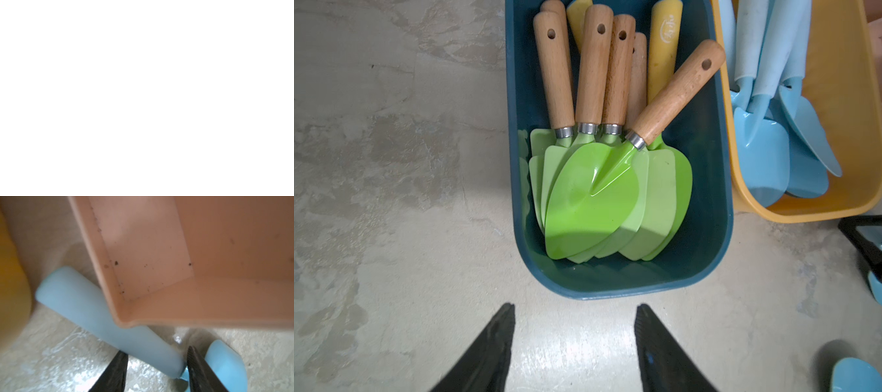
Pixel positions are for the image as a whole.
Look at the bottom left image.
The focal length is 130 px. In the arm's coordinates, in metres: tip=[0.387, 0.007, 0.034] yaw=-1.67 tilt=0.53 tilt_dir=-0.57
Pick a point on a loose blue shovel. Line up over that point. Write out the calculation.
Loose blue shovel: pixel (97, 313)
Spot straight below the gripper: (158, 357)
Offset right in the picture ≈ -0.041 m
Offset up in the picture ≈ 0.034 m
Picture right, in the arm's axes = (cos(yaw), sin(yaw)) = (cos(-1.67), sin(-1.67)) = (-0.099, -0.995)
Picture up, in the arm's axes = (-sin(yaw), cos(yaw)) = (0.995, -0.099)
Move = offset right × picture right + offset up × picture up = -0.041 × (-0.099, -0.995) + 0.034 × (0.995, -0.099) = (0.038, 0.037) m
New position = tip + move = (0.387, 0.007) + (0.038, 0.037) = (0.425, 0.044) m
Length of the move = √(0.038² + 0.037²) = 0.053 m
Already lined up (within 0.02 m)? 0.053 ≥ 0.02, so no
